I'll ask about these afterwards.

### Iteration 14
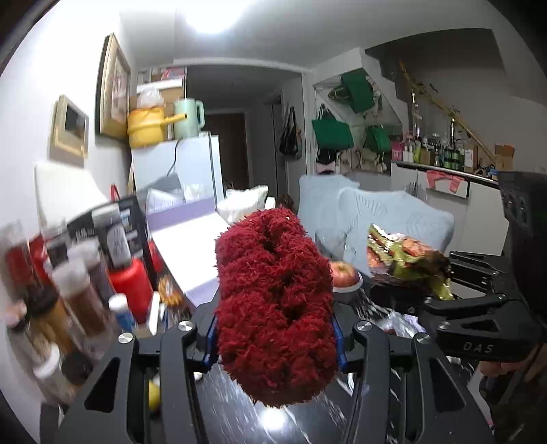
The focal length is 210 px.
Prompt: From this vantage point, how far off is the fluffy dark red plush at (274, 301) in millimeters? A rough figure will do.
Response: Approximately 80 millimeters.

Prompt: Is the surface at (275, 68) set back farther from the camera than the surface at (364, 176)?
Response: No.


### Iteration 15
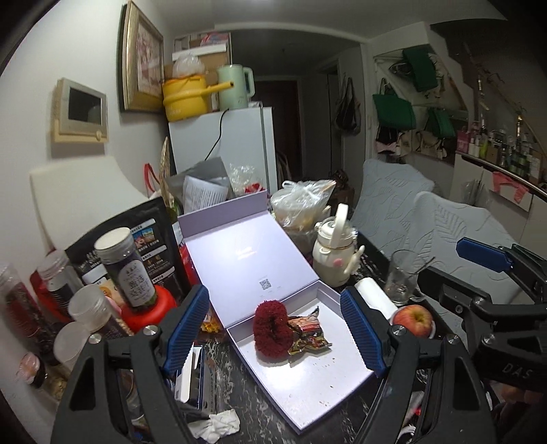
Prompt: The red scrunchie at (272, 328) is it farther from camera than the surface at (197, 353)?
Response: Yes.

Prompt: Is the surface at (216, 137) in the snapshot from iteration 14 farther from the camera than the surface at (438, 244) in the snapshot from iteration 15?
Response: Yes.

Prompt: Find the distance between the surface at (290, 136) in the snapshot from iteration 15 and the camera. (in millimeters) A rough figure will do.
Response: Approximately 3567 millimeters.

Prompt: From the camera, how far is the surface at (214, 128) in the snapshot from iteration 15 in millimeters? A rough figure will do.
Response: Approximately 873 millimeters.

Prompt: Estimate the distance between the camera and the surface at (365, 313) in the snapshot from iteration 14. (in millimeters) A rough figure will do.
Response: Approximately 396 millimeters.

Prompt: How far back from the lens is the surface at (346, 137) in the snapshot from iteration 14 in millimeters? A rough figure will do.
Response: Approximately 1937 millimeters.

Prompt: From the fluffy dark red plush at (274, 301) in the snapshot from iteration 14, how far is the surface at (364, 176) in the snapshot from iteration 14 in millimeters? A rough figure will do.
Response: Approximately 2592 millimeters.

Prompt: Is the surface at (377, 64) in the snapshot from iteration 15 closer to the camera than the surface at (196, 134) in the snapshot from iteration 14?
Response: No.

